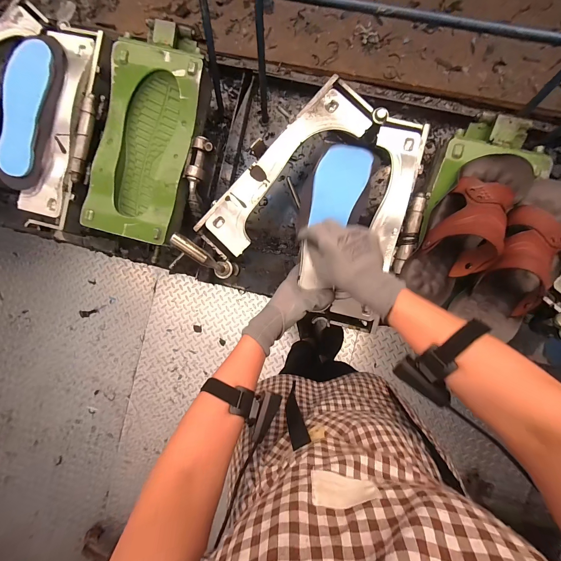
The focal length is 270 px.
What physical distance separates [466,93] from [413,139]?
0.942 feet

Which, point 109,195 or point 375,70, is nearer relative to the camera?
point 109,195

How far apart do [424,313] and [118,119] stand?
61.8 cm

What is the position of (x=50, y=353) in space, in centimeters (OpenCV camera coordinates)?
(-120.6, 38.6, 140.9)

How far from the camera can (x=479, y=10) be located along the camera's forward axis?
0.60 m

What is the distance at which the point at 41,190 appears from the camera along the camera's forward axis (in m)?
0.51

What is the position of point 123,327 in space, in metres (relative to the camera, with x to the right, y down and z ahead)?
(-0.804, 0.239, 1.372)

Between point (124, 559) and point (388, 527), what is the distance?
0.23 meters

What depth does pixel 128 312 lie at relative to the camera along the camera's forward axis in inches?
53.79

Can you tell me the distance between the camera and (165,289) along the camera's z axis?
52.39 inches

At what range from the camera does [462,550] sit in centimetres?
17.8

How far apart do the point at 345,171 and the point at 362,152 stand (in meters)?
0.05

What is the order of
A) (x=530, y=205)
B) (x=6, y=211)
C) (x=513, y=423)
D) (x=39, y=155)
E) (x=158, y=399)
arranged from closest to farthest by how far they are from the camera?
(x=513, y=423) < (x=530, y=205) < (x=39, y=155) < (x=6, y=211) < (x=158, y=399)

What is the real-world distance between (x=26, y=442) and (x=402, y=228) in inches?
81.52

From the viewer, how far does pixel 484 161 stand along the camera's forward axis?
1.446 ft

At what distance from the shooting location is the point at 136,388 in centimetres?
135.1

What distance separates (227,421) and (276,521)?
5.94 inches

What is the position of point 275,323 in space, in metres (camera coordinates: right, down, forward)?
(-0.007, 0.068, 0.422)

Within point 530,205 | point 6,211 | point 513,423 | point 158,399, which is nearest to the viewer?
point 513,423

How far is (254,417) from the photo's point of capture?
1.242ft

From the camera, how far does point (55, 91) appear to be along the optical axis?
48.4 cm

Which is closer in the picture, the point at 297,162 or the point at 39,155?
the point at 39,155
